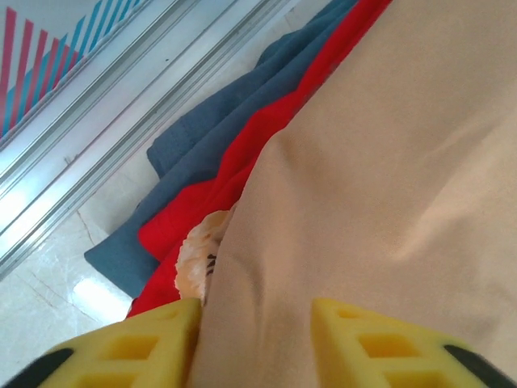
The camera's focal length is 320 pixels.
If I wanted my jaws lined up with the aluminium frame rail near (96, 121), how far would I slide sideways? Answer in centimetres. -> left by 9
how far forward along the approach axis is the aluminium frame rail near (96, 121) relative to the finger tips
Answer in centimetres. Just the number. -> 11
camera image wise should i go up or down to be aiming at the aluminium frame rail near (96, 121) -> up
